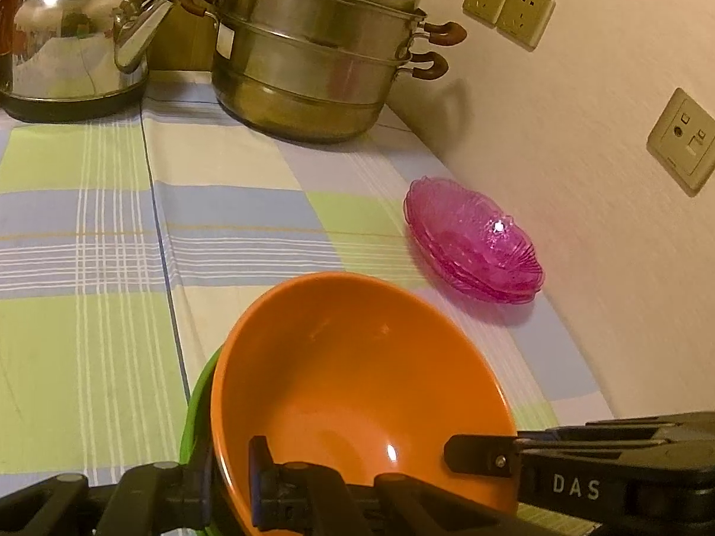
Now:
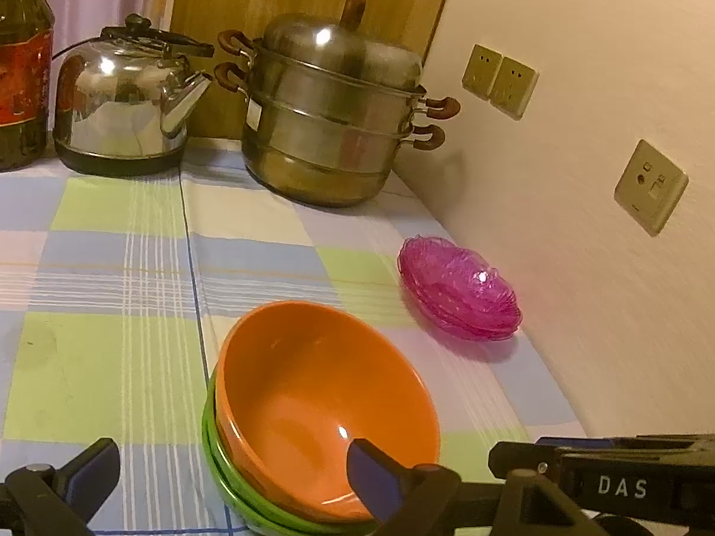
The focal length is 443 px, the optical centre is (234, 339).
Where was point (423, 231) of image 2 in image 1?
[427, 172]
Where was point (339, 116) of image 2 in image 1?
[327, 39]
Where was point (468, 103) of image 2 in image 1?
[474, 30]
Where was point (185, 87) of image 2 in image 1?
[142, 13]
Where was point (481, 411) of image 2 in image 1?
[503, 387]
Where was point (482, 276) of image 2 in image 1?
[498, 225]
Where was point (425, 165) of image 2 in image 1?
[422, 96]
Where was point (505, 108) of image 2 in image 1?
[515, 37]
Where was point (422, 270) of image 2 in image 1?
[430, 218]
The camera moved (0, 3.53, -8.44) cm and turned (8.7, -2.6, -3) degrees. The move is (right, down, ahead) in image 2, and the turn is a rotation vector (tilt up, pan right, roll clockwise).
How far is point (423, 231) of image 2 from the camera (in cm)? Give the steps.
In image 1: (427, 172)
Lens distortion: too large to triangulate
Estimated depth: about 69.1 cm
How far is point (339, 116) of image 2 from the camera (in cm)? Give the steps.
In image 1: (327, 39)
Lens distortion: too large to triangulate
Estimated depth: about 55.6 cm
